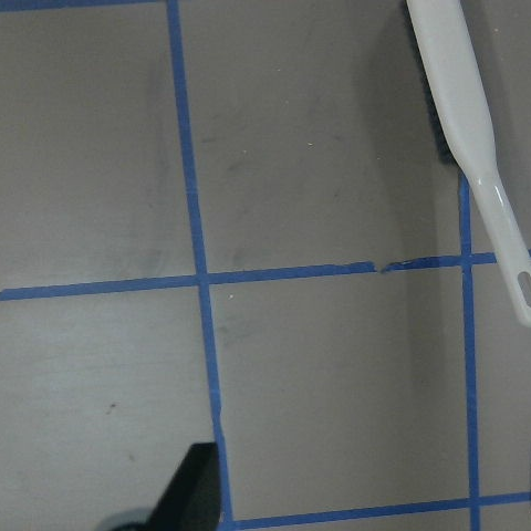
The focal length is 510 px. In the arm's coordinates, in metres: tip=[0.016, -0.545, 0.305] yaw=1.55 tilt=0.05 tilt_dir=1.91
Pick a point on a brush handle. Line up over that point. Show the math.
Brush handle: at (447, 54)
Spot straight below the gripper: (334, 304)
Gap right in the image: about 0.087 m
Gap up in the image: about 0.200 m
Image right, in the arm's axes = (cos(yaw), sin(yaw)) = (cos(1.55), sin(1.55)) = (0.021, 1.000)
Image up, in the arm's axes = (-sin(yaw), cos(yaw)) = (-1.000, 0.021)
Move = gap right * image right + gap up * image up = 0.087 * (0.021, 1.000) + 0.200 * (-1.000, 0.021) = (-0.198, 0.091) m
Target = tip + move = (0.016, -0.545) + (-0.198, 0.091) = (-0.182, -0.454) m
Distance to move = sqrt((-0.198)^2 + 0.091^2) = 0.218 m
Already lined up (within 0.02 m)? 0.218 >= 0.02, so no
